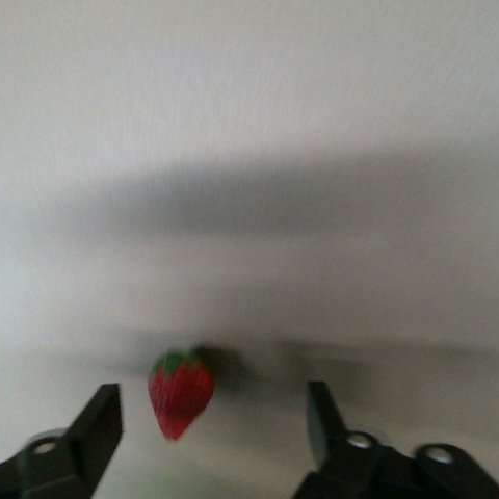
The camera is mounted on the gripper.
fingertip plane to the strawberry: 2.1 cm
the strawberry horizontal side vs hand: left
